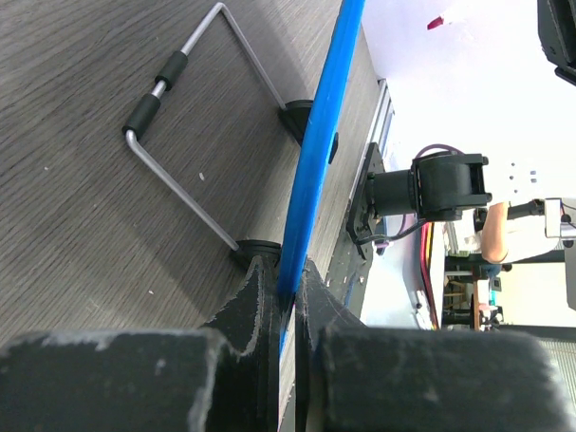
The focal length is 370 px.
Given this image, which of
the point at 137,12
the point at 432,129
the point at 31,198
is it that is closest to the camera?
the point at 31,198

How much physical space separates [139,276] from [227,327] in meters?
0.133

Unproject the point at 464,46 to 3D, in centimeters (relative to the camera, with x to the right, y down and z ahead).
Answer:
(31.0, -29.8, 64.7)

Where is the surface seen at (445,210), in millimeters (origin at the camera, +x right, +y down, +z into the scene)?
(198, -7, 464)

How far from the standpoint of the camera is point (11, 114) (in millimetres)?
151

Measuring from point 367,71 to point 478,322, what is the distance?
9.714 ft

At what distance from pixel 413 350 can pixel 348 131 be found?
0.506 metres

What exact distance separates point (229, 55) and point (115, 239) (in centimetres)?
17.3

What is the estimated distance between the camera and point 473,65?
67.0 centimetres

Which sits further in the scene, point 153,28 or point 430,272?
point 430,272

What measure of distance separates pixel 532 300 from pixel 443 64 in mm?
3811

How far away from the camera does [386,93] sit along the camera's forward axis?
2.411 ft

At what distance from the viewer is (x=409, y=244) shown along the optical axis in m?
0.773

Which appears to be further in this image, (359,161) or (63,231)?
(359,161)

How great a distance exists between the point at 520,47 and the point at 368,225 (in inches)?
17.05

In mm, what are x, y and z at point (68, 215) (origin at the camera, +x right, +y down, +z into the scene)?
(-98, 0, 167)

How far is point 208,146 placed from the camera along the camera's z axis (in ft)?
0.834

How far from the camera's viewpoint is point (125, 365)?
32 millimetres

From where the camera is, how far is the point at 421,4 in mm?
616

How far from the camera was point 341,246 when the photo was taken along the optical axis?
0.446m

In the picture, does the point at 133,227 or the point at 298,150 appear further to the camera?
the point at 298,150

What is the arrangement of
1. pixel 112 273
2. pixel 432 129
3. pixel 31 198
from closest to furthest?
pixel 31 198
pixel 112 273
pixel 432 129

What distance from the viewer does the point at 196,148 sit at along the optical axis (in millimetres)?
244
